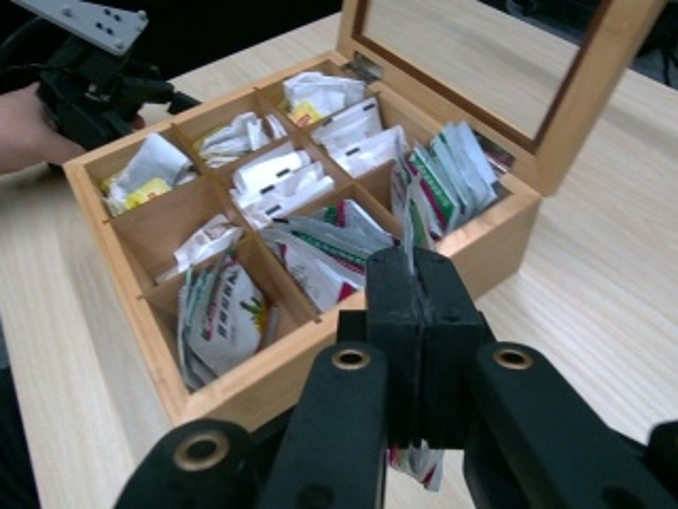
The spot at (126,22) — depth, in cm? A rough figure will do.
35 cm
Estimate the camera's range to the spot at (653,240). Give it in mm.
325 mm
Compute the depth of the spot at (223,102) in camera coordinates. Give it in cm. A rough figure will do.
36 cm
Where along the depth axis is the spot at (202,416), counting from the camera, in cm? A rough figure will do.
21 cm
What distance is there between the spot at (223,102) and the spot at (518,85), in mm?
216 mm
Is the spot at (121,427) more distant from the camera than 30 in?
no
